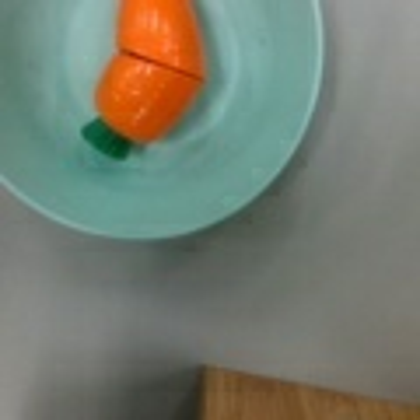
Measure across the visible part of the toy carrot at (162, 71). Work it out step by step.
True span ~ 3.3 cm
Opposite edges: (113, 57), (200, 82)
Apparent span = sqrt((200 - 113)**2 + (82 - 57)**2) = 91 px
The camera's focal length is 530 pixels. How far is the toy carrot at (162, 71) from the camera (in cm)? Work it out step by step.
Distance = focal length * true span / apparent span = 530 * 3.3 / 91 = 19.2 cm
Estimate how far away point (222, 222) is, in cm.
24.5
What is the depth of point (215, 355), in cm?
26.3
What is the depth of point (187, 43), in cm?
19.9
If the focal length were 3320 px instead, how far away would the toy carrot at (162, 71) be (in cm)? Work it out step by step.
Distance = focal length * true span / apparent span = 3320 * 3.3 / 91 = 120.4 cm
